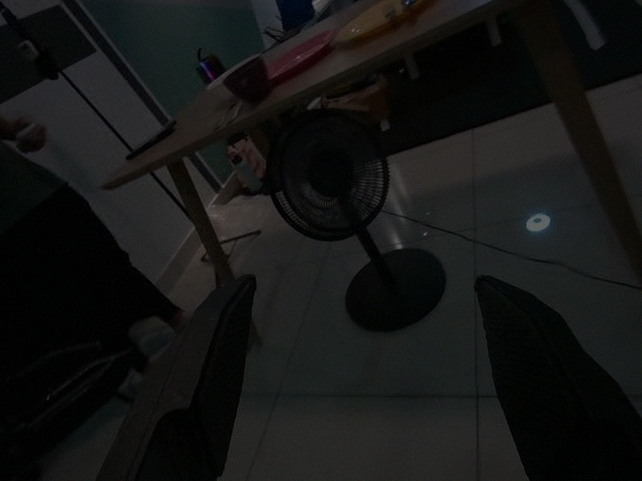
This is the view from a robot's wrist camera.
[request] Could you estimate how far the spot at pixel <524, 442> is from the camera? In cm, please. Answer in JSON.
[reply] {"value_cm": 8.2}
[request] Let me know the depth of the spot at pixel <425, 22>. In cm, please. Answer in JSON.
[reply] {"value_cm": 63.7}
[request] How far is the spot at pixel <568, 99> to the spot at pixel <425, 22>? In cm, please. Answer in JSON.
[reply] {"value_cm": 28.0}
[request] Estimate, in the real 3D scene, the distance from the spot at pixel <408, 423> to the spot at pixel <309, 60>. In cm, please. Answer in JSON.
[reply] {"value_cm": 81.8}
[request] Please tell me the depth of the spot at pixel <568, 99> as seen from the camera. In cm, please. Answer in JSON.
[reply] {"value_cm": 68.9}
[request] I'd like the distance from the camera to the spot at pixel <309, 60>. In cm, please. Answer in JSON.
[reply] {"value_cm": 80.2}
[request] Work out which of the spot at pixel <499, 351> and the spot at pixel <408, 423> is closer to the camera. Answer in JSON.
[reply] {"value": "spot at pixel <499, 351>"}
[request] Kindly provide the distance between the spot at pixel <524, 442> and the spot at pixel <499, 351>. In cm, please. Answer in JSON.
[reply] {"value_cm": 2.0}
